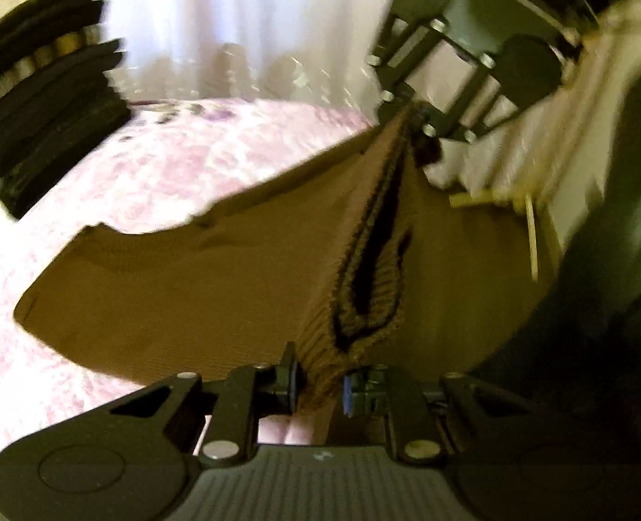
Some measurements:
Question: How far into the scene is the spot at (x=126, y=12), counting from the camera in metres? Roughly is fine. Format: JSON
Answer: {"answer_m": 0.85}

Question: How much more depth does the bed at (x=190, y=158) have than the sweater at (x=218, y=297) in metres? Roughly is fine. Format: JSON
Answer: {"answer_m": 0.18}

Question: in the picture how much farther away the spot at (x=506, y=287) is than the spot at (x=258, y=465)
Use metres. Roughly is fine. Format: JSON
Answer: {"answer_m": 1.01}

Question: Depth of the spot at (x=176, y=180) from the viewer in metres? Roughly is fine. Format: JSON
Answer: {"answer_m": 0.50}

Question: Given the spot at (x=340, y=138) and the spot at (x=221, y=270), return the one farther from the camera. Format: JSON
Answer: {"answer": "spot at (x=340, y=138)"}

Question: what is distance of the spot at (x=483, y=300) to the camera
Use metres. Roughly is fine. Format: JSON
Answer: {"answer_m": 1.04}

